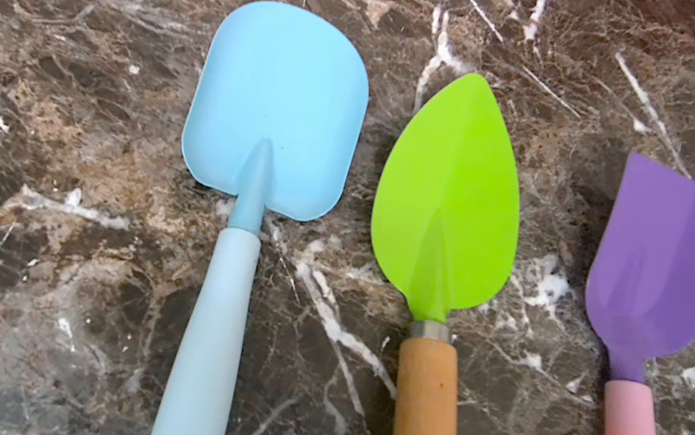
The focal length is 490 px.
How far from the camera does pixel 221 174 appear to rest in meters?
0.199

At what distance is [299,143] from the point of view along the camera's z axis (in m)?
0.212

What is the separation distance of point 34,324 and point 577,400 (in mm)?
240

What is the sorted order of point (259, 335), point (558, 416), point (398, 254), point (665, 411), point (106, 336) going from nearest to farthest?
point (106, 336) < point (259, 335) < point (398, 254) < point (558, 416) < point (665, 411)

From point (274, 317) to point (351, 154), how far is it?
0.073 meters

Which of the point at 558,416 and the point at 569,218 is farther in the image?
the point at 569,218

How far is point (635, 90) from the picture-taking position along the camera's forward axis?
319 millimetres

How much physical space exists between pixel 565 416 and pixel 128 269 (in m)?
0.206

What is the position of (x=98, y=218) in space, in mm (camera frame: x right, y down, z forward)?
(-98, 0, 180)

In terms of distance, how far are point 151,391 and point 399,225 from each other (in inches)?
4.86

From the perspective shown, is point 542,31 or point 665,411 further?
point 542,31

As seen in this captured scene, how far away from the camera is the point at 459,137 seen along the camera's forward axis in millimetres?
245

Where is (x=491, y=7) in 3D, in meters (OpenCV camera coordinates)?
(0.074, -0.106, 0.291)

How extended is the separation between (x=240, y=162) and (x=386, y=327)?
92 mm

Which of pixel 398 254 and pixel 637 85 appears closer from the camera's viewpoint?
pixel 398 254

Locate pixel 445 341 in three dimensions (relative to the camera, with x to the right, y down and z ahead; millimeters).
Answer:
(37, 47, 213)

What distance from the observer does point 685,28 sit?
0.349 m

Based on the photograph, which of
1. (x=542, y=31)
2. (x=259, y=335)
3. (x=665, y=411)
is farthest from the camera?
(x=542, y=31)

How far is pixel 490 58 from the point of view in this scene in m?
0.282

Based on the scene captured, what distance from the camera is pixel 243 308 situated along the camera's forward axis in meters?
0.180

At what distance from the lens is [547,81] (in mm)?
294

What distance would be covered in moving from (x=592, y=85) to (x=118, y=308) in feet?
0.898

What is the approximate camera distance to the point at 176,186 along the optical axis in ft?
0.646
